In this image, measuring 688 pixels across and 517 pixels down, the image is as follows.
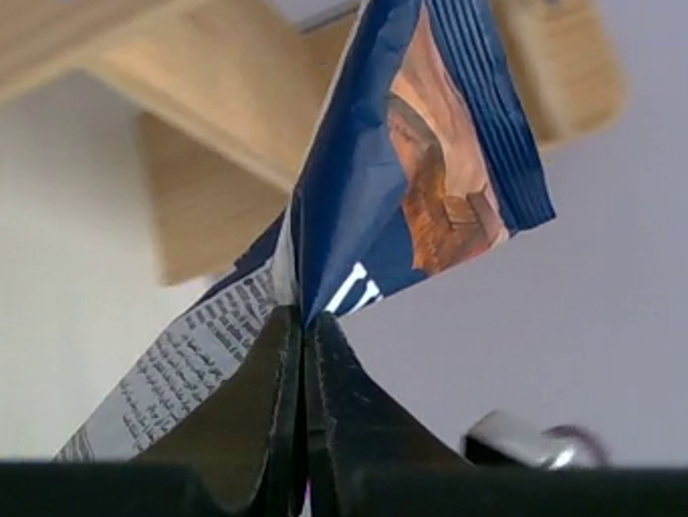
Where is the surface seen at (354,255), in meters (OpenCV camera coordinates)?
(0.002, -0.001, 0.151)

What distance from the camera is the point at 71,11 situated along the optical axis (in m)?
0.402

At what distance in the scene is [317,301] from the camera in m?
0.141

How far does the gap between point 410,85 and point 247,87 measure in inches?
17.83

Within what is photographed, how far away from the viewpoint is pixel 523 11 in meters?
0.469

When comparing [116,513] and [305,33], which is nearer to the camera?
[116,513]

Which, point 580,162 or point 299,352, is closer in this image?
point 299,352

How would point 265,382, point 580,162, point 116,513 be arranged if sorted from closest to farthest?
point 116,513 → point 265,382 → point 580,162

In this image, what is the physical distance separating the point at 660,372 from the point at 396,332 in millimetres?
275

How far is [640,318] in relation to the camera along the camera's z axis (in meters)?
0.805

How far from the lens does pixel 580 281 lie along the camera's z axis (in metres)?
0.830

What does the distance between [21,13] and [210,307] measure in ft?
1.084

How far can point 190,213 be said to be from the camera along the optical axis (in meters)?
0.814

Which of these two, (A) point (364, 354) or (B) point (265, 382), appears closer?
(B) point (265, 382)

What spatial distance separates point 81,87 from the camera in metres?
0.779

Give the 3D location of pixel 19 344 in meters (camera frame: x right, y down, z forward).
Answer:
(-0.245, 0.065, 0.586)

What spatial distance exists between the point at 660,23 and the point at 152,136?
0.561m

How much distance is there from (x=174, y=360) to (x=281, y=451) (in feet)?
0.235

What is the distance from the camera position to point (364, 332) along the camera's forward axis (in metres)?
0.903

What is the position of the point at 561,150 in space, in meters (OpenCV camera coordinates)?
(0.236, -0.118, 0.857)

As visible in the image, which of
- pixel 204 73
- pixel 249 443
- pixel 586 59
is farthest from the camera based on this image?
pixel 586 59

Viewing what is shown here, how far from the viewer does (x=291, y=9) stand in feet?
2.930

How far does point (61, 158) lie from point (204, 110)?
0.265 meters
